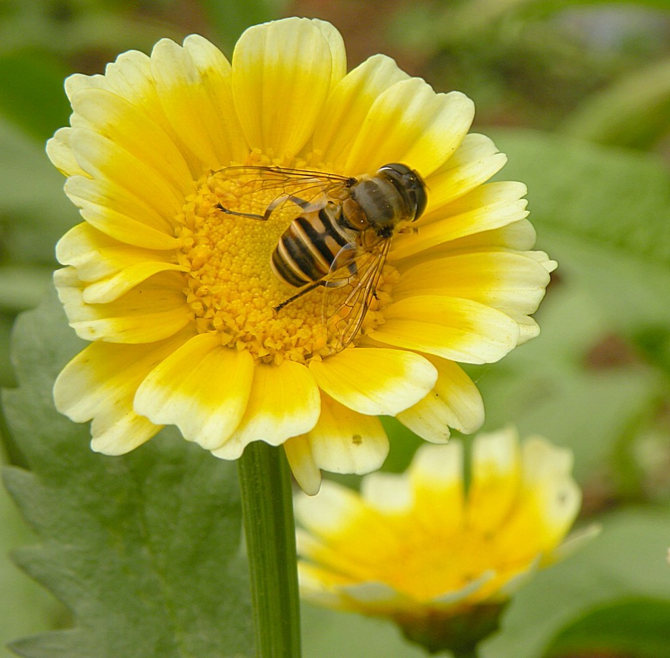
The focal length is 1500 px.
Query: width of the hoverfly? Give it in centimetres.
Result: 1.2
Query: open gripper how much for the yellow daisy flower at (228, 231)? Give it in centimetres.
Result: 3.4
